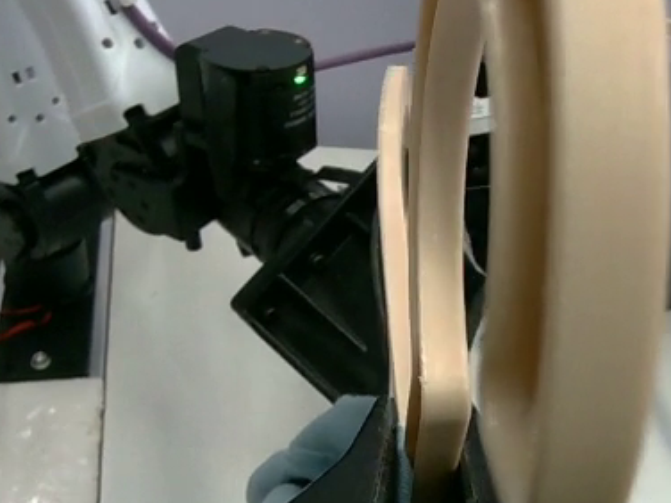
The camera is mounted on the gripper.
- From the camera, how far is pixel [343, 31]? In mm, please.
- Roughly 832 mm from the viewpoint.
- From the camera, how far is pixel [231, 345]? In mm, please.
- Roughly 641 mm from the viewpoint.
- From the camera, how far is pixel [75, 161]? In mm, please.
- Roughly 548 mm from the viewpoint.
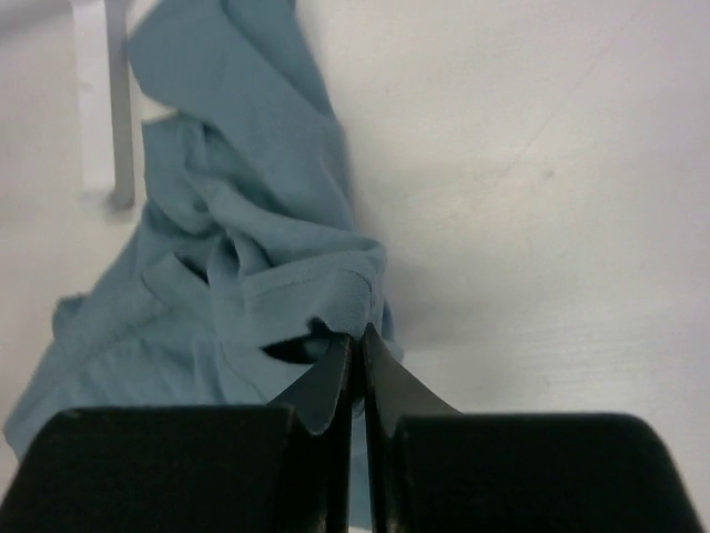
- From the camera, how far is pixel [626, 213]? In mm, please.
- Roughly 258 mm from the viewpoint.
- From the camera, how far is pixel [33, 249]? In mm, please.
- Roughly 364 mm from the viewpoint.
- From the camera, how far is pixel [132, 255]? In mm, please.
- Roughly 278 mm from the viewpoint.
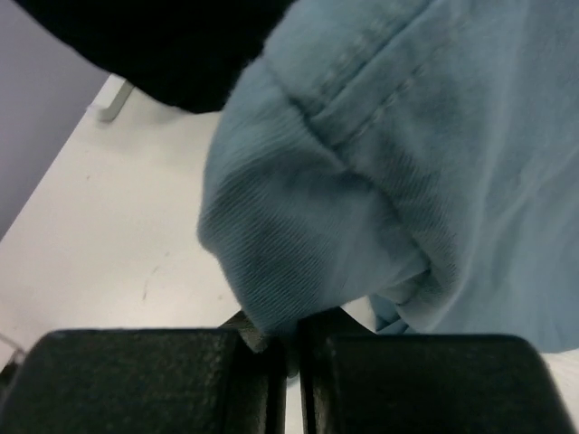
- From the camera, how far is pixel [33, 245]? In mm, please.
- Roughly 489 mm from the viewpoint.
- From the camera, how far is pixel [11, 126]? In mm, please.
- Roughly 515 mm from the viewpoint.
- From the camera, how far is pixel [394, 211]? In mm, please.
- Roughly 107 mm from the viewpoint.
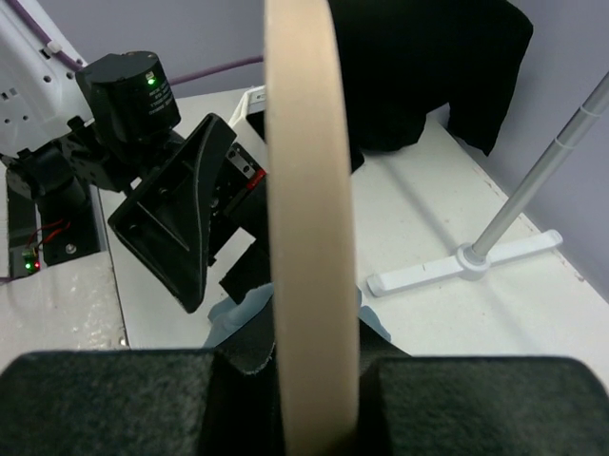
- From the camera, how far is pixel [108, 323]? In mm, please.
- Roughly 482 mm from the viewpoint.
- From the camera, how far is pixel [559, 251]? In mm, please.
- Roughly 697 mm from the viewpoint.
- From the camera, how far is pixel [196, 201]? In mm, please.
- Roughly 225 mm from the viewpoint.
